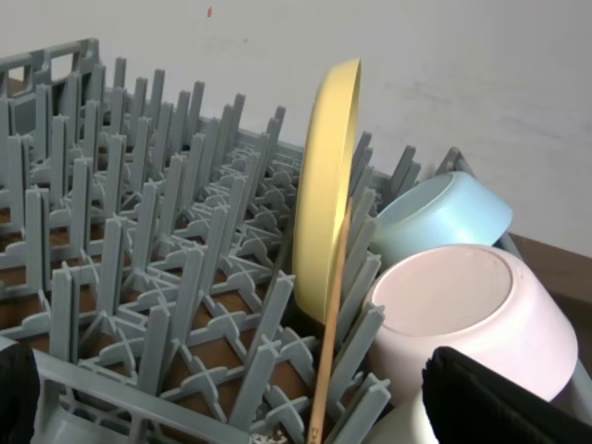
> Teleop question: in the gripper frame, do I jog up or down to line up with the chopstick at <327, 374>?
down
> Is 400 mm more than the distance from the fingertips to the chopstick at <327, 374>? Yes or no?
yes
